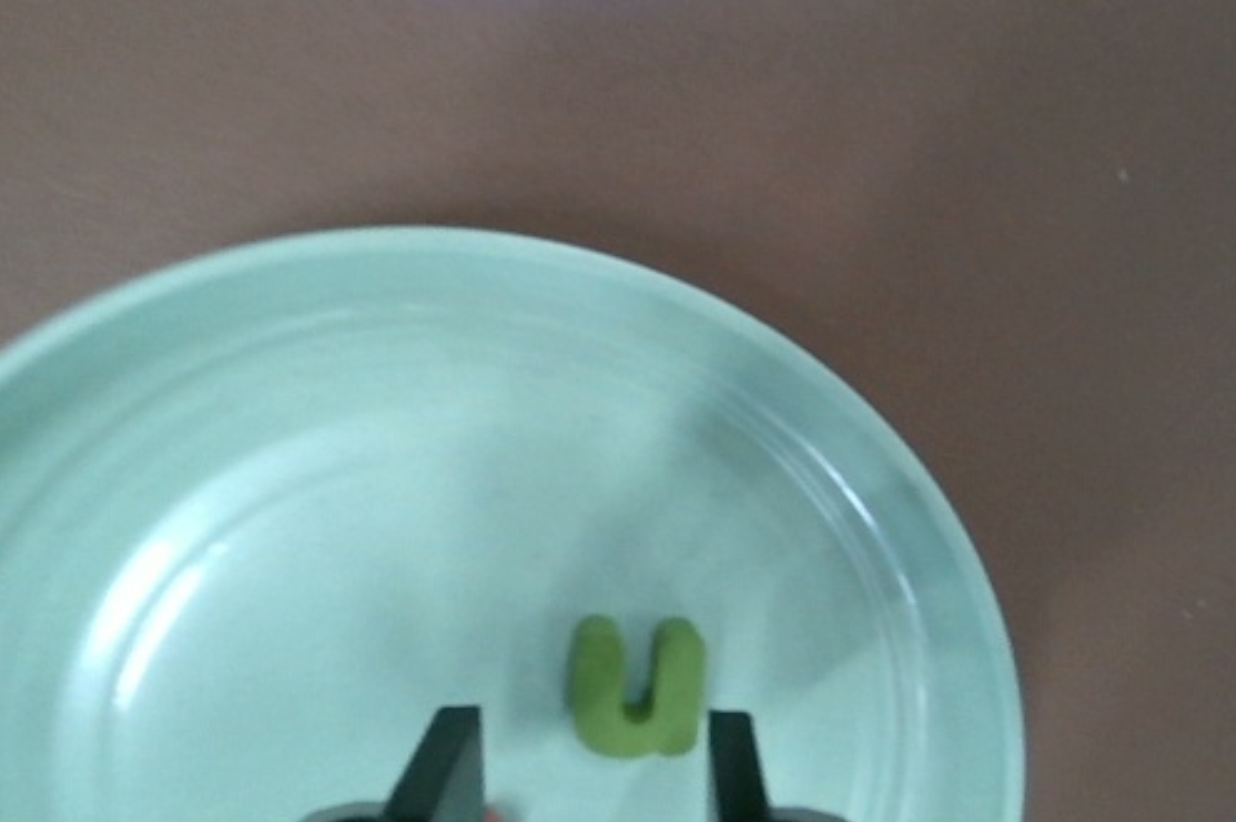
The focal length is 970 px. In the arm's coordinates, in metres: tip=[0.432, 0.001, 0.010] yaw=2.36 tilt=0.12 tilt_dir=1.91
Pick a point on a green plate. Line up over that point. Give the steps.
Green plate: at (302, 494)
Spot straight below the gripper: (595, 739)
Gap right in the image: about -0.048 m
Gap up in the image: about 0.047 m
Image right, in the arm's axes = (cos(yaw), sin(yaw)) = (cos(2.36), sin(2.36)) = (-0.710, 0.704)
Image up, in the arm's axes = (-sin(yaw), cos(yaw)) = (-0.704, -0.710)
Move = gap right * image right + gap up * image up = -0.048 * (-0.710, 0.704) + 0.047 * (-0.704, -0.710) = (0.001, -0.067) m
Goal = tip + move = (0.432, 0.001) + (0.001, -0.067) = (0.433, -0.066) m
Distance to move = sqrt(0.001^2 + (-0.067)^2) = 0.067 m
Lined up to begin with (within 0.02 m)? 0.067 >= 0.02, so no
